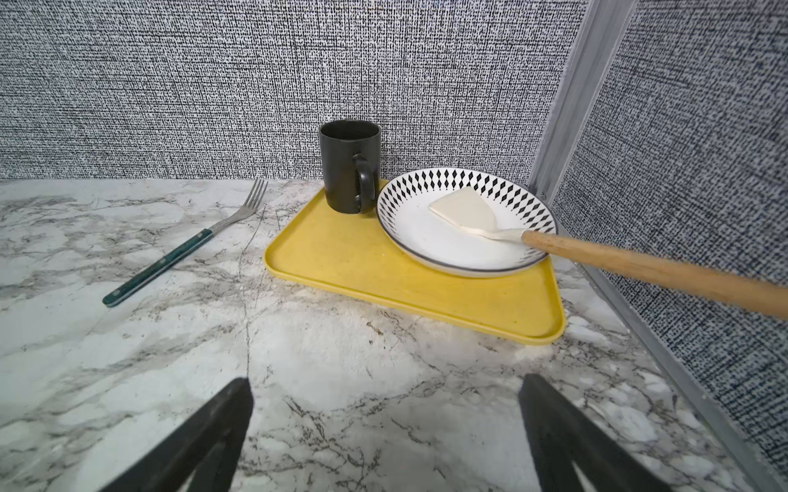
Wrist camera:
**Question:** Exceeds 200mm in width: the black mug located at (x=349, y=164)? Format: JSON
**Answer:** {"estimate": false}

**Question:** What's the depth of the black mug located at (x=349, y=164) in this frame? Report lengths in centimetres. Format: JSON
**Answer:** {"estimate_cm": 33.9}

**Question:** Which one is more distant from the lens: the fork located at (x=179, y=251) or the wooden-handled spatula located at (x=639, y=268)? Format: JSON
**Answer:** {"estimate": "fork"}

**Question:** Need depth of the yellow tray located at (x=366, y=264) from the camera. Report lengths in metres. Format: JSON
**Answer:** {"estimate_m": 0.312}

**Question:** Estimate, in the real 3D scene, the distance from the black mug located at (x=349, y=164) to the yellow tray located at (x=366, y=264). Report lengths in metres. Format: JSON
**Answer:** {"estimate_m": 0.118}

